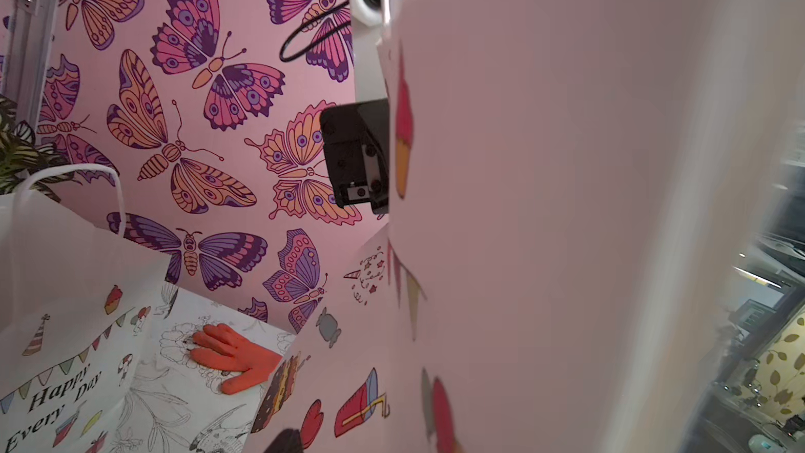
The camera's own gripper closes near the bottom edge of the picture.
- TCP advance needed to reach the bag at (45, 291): 22.5cm
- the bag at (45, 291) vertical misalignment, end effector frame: 9.6cm down
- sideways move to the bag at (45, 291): 35.1cm to the left
